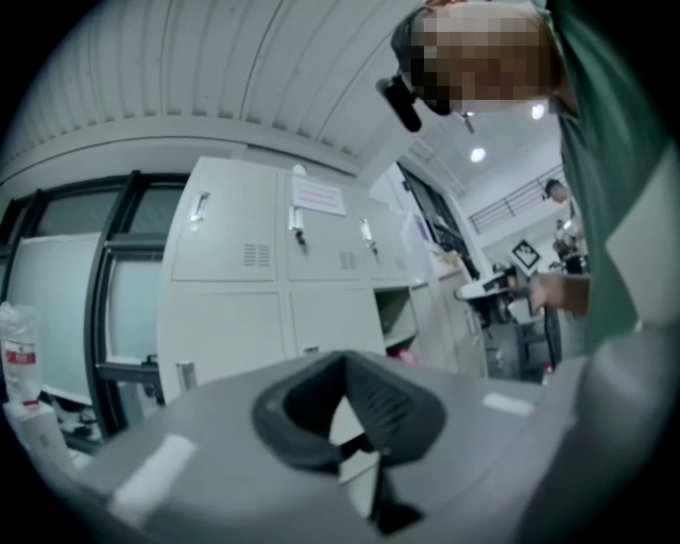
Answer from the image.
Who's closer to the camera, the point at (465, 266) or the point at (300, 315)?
The point at (300, 315)
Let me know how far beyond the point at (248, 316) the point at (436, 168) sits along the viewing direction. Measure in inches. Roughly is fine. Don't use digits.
One hundred forty-seven inches
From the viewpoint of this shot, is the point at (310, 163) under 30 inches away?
No
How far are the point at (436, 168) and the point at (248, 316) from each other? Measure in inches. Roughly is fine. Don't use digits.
Two hundred thirty-five inches
